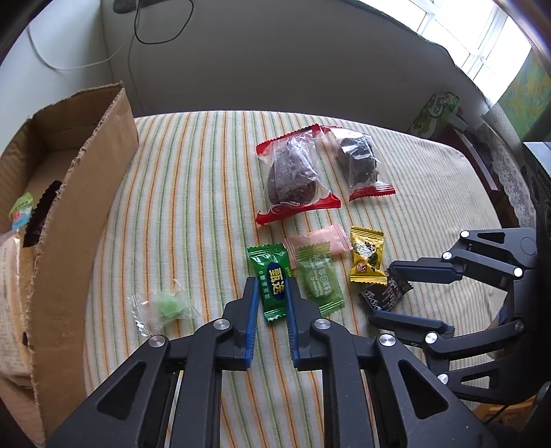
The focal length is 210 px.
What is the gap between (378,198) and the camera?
17.7 cm

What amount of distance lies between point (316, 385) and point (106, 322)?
13.8 centimetres

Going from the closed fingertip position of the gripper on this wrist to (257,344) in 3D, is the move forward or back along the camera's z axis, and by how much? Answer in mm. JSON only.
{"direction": "back", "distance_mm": 20}

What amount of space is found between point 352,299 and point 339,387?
0.092 m

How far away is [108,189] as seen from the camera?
117 millimetres

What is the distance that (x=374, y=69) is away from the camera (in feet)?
1.501

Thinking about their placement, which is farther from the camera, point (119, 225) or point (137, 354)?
point (119, 225)

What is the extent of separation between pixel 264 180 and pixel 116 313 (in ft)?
0.469

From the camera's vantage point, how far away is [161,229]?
0.424ft

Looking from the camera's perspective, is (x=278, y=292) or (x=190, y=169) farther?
(x=190, y=169)

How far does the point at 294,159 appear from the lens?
12.9 centimetres

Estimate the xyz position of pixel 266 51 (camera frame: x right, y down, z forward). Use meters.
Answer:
(-0.013, -0.458, 0.404)

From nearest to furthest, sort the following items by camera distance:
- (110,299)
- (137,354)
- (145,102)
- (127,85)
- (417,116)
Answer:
(137,354)
(110,299)
(127,85)
(145,102)
(417,116)

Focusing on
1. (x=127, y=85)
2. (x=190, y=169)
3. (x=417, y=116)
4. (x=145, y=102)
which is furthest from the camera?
(x=417, y=116)

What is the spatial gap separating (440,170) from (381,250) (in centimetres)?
21.6

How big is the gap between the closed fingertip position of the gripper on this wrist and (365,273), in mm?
65

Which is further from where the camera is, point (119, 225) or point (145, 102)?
point (145, 102)

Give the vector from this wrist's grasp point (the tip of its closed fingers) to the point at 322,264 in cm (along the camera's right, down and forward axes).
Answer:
(3.3, -1.2, 0.3)

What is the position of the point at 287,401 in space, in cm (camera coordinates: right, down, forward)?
(0.9, 10.3, 9.6)

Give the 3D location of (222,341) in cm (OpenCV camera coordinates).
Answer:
(-1.9, 4.3, 7.3)

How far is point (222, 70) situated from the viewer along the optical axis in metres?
0.435

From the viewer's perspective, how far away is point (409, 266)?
12.9 cm

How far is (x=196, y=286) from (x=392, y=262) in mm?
148

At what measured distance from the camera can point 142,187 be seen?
5.47 inches

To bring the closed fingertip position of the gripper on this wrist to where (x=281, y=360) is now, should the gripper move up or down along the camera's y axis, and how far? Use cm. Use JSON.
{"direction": "down", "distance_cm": 4.3}

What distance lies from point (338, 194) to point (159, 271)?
5.76 inches

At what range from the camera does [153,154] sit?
153mm
